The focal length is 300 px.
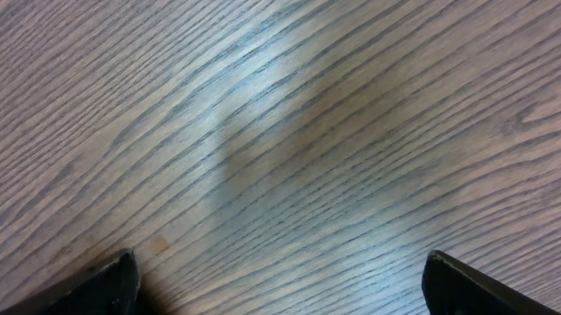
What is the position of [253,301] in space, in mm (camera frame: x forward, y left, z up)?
(205, 18, -100)

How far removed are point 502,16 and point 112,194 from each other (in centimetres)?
24.9

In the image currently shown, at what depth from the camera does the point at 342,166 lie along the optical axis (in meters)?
0.179

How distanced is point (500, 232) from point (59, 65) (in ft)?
0.940

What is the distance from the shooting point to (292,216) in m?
0.189

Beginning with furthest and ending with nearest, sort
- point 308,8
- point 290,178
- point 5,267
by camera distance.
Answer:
point 5,267, point 290,178, point 308,8

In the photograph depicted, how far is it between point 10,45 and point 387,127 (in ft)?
0.739

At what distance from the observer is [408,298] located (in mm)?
199

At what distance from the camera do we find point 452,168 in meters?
0.176

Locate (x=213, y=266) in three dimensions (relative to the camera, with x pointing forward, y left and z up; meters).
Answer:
(0.200, 0.045, -0.074)

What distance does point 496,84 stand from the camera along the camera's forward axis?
6.44 inches

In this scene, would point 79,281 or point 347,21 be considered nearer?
point 79,281

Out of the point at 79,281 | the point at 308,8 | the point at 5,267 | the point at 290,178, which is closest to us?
the point at 79,281

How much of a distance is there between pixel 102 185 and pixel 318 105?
14.6cm

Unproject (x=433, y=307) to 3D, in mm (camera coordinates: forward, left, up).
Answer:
(89, -46, -45)

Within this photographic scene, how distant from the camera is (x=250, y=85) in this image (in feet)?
0.560

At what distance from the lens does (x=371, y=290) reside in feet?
0.652

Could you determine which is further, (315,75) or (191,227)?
(191,227)

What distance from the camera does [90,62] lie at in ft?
0.565

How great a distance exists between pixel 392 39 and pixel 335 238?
0.122m

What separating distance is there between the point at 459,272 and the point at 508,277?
16.0cm

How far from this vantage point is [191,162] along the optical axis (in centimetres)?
18.4
